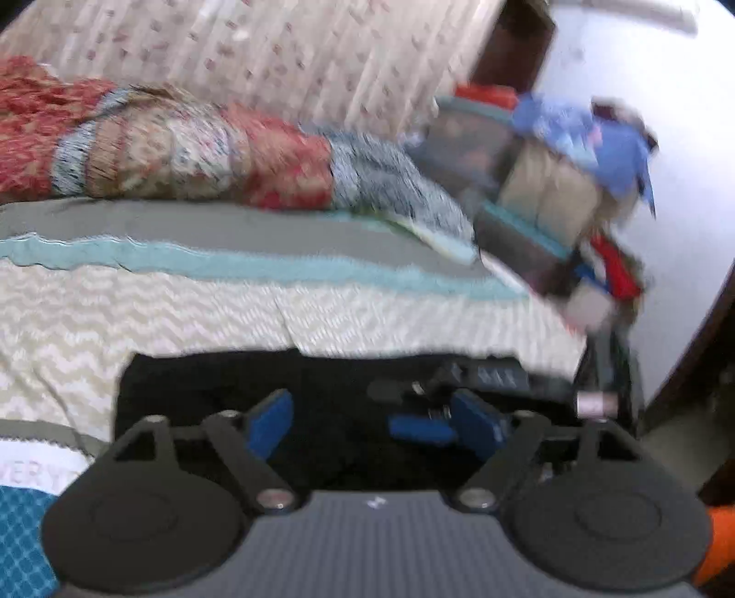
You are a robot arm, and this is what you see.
**Question:** Is the long red floral bolster at <174, 157> in excess of 24cm from the lens?
**Answer:** Yes

**Question:** Where along the depth axis is the point at <96, 234>, counting from the camera?
**Answer:** 39.8cm

**Question:** What's the camera depth reading for the point at <441, 578>?
**Answer:** 4.0cm

